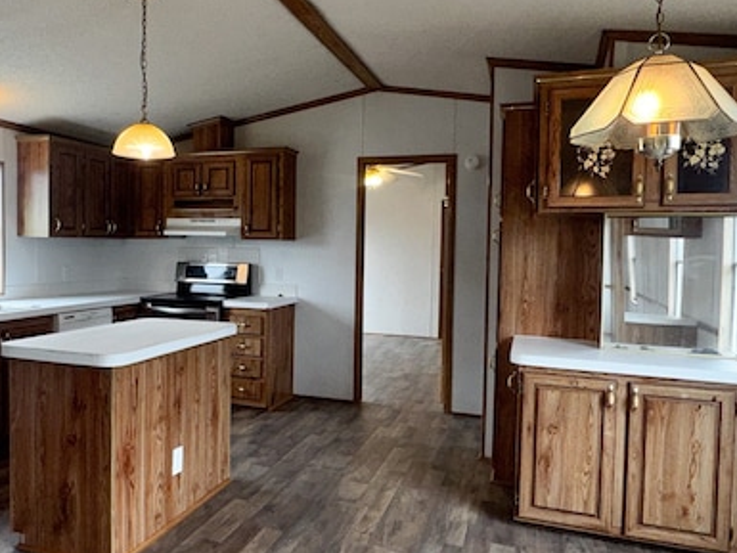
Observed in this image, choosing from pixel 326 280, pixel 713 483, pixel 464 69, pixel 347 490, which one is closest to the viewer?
pixel 713 483

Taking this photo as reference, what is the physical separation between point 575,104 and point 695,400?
147 centimetres

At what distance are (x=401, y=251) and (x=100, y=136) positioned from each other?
4.94 metres

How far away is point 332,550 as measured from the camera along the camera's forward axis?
9.15 ft

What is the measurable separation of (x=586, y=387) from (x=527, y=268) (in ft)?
2.68

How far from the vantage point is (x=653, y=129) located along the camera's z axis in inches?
81.1

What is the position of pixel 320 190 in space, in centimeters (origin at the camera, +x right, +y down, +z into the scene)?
(-44, -76, 538)

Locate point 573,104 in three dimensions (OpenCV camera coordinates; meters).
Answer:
(0.97, -0.84, 3.13)

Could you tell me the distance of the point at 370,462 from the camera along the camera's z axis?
394 centimetres

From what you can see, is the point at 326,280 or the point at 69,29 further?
the point at 326,280

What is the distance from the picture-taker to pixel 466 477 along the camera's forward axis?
3.80 metres

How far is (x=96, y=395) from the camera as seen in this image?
2.45m

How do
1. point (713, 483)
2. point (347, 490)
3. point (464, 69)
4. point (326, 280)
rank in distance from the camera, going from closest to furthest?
point (713, 483) → point (347, 490) → point (464, 69) → point (326, 280)

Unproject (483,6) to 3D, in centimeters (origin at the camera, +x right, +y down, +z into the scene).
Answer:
(57, -138, 321)

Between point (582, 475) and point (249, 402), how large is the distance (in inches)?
109

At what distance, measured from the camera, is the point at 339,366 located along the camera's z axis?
5.39 metres

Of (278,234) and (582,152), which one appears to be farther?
(278,234)

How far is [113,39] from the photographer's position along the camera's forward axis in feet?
11.3

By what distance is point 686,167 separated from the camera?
118 inches

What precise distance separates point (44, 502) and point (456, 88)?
400 centimetres

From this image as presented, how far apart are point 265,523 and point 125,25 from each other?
110 inches

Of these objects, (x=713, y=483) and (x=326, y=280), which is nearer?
(x=713, y=483)

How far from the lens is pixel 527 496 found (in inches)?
124
